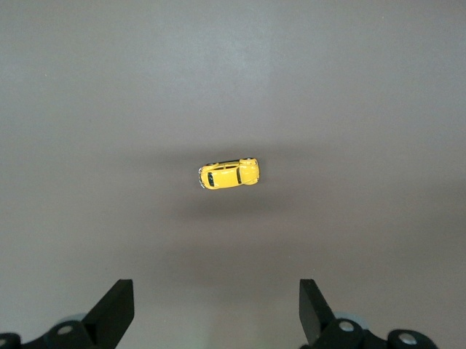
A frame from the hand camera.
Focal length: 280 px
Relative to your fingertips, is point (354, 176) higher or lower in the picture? higher
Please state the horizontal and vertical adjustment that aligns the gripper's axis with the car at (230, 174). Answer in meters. 0.001 to the right, 0.039 up
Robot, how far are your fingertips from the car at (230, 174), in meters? 0.336
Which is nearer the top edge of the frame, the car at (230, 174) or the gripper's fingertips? the car at (230, 174)
